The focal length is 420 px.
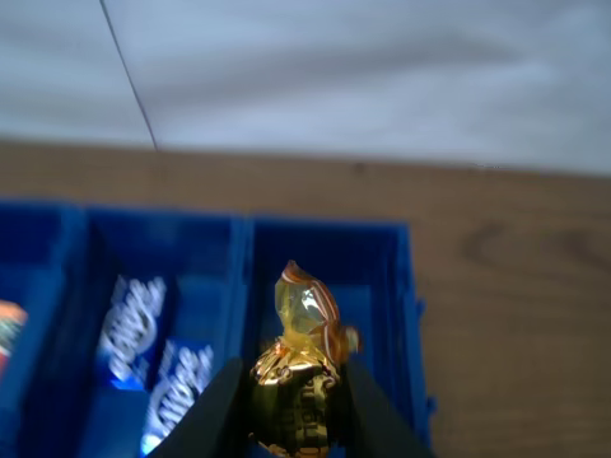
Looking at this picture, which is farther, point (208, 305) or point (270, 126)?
point (270, 126)

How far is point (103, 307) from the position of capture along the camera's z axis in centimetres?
26.8

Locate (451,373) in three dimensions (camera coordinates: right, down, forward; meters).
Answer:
(0.102, 0.101, 0.291)

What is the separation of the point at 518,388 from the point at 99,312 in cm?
28.7

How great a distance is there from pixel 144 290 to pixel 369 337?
15.9cm

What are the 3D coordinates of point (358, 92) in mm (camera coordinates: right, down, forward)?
(40, -104, 319)

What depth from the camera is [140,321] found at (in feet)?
0.874

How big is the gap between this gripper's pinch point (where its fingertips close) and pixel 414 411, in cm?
12.1

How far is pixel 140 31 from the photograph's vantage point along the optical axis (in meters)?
0.280

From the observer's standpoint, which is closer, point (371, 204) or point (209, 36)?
point (209, 36)

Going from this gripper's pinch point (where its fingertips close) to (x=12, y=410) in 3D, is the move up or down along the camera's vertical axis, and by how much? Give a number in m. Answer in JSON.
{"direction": "down", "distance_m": 0.051}

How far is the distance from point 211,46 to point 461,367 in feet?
0.933

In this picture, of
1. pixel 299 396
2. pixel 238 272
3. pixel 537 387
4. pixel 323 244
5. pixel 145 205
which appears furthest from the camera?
pixel 145 205

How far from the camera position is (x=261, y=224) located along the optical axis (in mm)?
250

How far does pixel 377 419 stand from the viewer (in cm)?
6.4

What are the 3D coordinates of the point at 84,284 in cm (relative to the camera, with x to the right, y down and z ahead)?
(-13.0, 3.3, 24.3)

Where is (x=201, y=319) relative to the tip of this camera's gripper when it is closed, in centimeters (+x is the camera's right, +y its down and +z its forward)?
(-7.3, 3.3, 19.6)

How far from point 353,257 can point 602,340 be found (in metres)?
0.205

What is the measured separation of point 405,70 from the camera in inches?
11.88

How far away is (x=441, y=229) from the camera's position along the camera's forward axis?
358mm

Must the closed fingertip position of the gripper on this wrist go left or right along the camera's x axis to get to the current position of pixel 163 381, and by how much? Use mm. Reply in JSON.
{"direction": "left", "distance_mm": 85}

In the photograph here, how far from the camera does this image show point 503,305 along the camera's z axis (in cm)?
32.2

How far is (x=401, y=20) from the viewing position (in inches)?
10.61

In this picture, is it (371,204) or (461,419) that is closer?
(461,419)

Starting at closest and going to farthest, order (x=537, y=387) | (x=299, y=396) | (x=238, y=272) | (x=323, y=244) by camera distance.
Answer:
(x=299, y=396) < (x=238, y=272) < (x=323, y=244) < (x=537, y=387)

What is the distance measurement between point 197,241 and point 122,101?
149 mm

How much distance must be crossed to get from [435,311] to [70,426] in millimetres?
252
